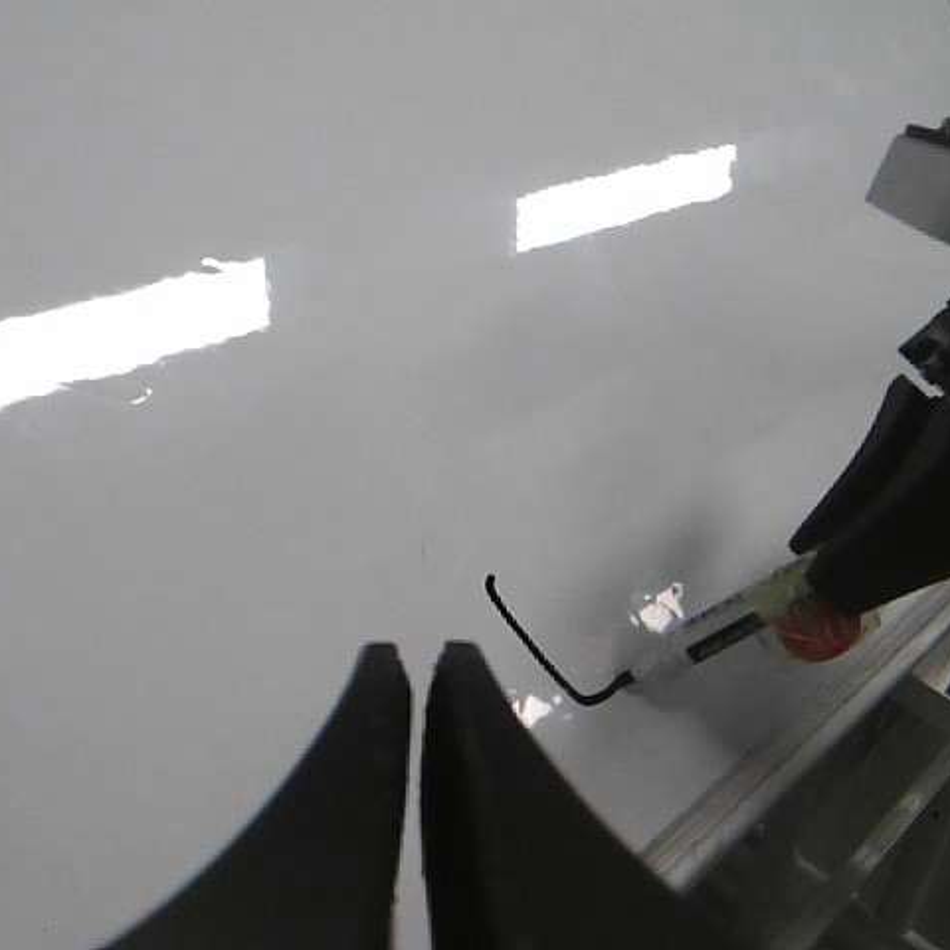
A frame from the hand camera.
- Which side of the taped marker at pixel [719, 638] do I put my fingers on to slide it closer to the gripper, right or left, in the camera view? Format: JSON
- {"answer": "right"}
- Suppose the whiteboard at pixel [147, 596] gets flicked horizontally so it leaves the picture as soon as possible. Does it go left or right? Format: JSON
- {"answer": "left"}
